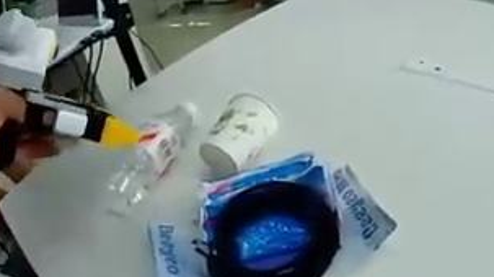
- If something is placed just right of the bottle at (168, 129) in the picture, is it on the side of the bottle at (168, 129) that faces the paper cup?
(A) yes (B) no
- (A)
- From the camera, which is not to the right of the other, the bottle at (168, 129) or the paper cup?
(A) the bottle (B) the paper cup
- (A)
